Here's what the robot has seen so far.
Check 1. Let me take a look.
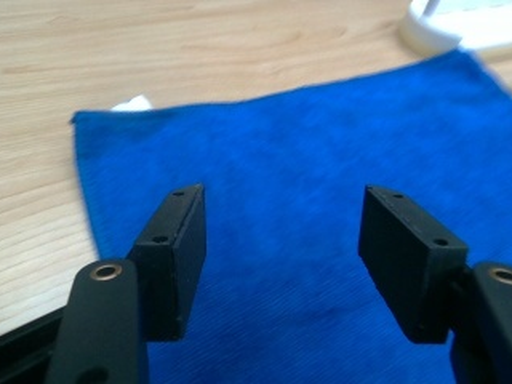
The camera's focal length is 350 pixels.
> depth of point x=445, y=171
20.3 cm
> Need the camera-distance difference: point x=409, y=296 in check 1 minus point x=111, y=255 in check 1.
-7.7 cm
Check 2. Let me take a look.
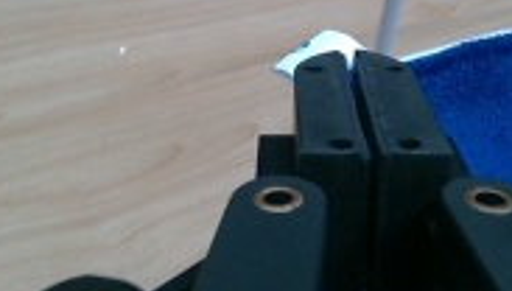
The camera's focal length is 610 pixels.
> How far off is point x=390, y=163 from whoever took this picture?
7.8 cm
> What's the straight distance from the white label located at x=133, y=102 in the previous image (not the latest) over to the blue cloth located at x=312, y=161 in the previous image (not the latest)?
11.6 cm
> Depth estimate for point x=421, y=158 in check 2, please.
7.8 cm
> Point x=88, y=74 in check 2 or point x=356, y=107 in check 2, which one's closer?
point x=356, y=107 in check 2
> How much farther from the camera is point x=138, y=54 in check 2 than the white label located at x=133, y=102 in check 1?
15.9 cm
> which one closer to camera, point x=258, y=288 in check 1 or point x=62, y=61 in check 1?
point x=258, y=288 in check 1
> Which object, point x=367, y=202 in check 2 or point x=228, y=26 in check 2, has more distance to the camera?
point x=228, y=26 in check 2
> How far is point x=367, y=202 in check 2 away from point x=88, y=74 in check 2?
29.9 cm
